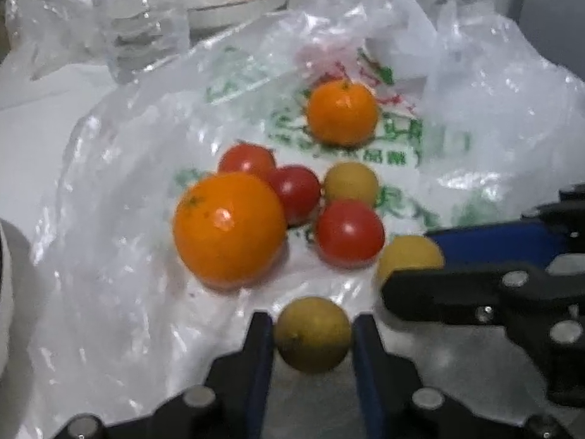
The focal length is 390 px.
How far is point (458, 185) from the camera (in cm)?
20.1
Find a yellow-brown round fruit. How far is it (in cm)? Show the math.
Location: (314, 327)
Edge pixels: (313, 296), (313, 373)
Apparent size = 373 - 296 = 77 px
Physical size ≈ 2.4 cm
Depth = focal length × physical size / apparent size = 390 × 2.4 / 77 = 12.2 cm
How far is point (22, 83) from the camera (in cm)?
29.3
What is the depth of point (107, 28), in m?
0.213
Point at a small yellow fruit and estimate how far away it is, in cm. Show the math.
Location: (408, 250)
Edge pixels: (377, 265), (438, 246)
Apparent size = √((438 - 377)² + (265 - 246)²) = 64 px
Physical size ≈ 2.4 cm
Depth = focal length × physical size / apparent size = 390 × 2.4 / 64 = 14.6 cm
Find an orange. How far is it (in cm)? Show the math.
Location: (229, 227)
Edge pixels: (182, 260), (277, 197)
Apparent size = √((277 - 182)² + (260 - 197)²) = 114 px
Physical size ≈ 4.2 cm
Depth = focal length × physical size / apparent size = 390 × 4.2 / 114 = 14.4 cm
